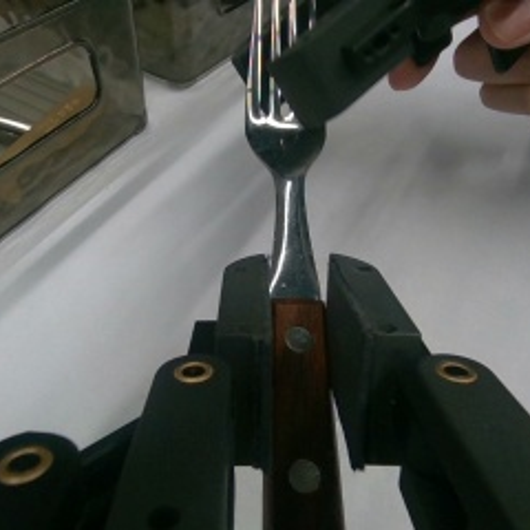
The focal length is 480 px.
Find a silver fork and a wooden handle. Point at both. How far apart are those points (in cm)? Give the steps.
Silver fork: at (283, 142), depth ~ 13.8 cm
Wooden handle: at (301, 478), depth ~ 7.8 cm
Gap across the image ~ 7.0 cm
Depth gap = 13.8 - 7.8 = 6.0 cm
Distance = sqrt(gap across the image**2 + depth gap**2) = sqrt(7.0**2 + 6.0**2) = 9.2 cm
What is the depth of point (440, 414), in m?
0.06
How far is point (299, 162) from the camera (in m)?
0.14
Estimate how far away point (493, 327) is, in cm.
19.6
